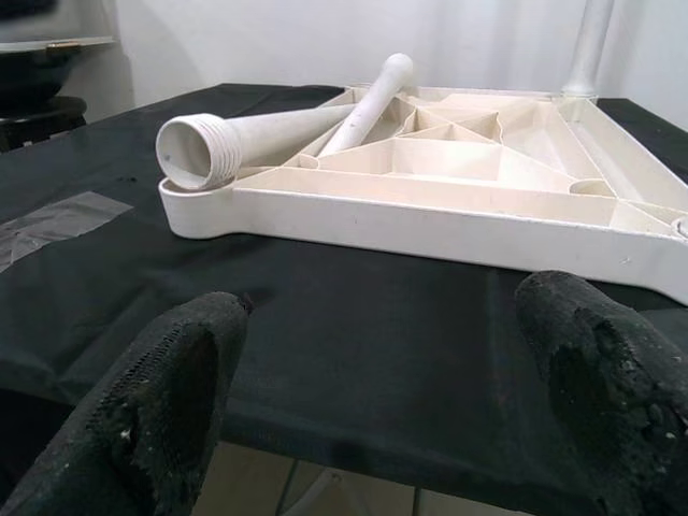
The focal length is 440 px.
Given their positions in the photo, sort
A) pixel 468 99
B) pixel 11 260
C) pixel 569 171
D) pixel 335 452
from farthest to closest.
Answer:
pixel 468 99 → pixel 569 171 → pixel 11 260 → pixel 335 452

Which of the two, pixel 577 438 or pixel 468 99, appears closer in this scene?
pixel 577 438

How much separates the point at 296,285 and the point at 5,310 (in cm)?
15.5

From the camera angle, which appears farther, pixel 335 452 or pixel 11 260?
pixel 11 260

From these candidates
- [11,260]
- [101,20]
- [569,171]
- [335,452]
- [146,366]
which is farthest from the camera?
[101,20]

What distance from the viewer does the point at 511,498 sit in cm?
15.2

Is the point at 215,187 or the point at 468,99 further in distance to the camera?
the point at 468,99

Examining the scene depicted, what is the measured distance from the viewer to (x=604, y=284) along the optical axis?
23.8 centimetres

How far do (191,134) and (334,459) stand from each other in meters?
0.221

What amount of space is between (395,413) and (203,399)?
117 millimetres

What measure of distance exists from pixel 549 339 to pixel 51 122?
105.6 cm

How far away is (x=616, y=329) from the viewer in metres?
0.068

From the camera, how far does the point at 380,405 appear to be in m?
0.180

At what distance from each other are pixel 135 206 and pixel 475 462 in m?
0.307

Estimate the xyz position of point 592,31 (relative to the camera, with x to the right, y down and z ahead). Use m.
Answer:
(0.338, -0.304, 0.586)

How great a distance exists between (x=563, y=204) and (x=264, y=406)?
0.682 feet

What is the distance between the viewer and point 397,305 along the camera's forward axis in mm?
234

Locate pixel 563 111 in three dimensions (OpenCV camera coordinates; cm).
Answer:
(27.7, -18.2, 54.3)

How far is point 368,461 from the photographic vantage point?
0.165m

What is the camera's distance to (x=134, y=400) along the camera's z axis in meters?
0.061

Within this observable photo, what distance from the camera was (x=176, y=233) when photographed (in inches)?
11.82

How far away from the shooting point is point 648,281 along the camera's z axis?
0.754 ft

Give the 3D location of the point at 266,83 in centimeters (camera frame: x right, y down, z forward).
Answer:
(-16.8, -37.1, 93.1)
